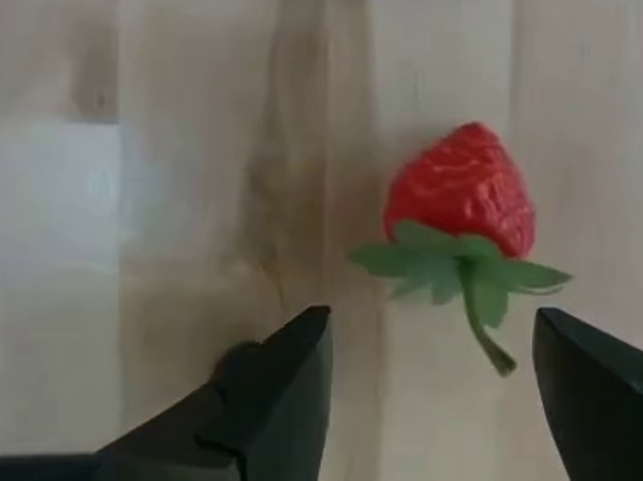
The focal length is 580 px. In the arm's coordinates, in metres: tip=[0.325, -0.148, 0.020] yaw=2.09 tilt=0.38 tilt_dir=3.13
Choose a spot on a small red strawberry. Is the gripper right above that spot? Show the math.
Small red strawberry: pixel (462, 192)
Spot straight below the gripper: (411, 308)
Offset right in the image ≈ 0.005 m
Offset up in the image ≈ 0.026 m
Image right, in the arm's axes = (cos(yaw), sin(yaw)) = (cos(2.09), sin(2.09)) = (-0.496, 0.868)
Image up, in the arm's axes = (-sin(yaw), cos(yaw)) = (-0.868, -0.496)
Move = offset right * image right + offset up * image up = 0.005 * (-0.496, 0.868) + 0.026 * (-0.868, -0.496) = (-0.025, -0.009) m
Goal = tip + move = (0.325, -0.148) + (-0.025, -0.009) = (0.300, -0.157) m
Length of the move = sqrt((-0.025)^2 + (-0.009)^2) = 0.027 m
Lined up (within 0.02 m)? 0.027 >= 0.02, so no
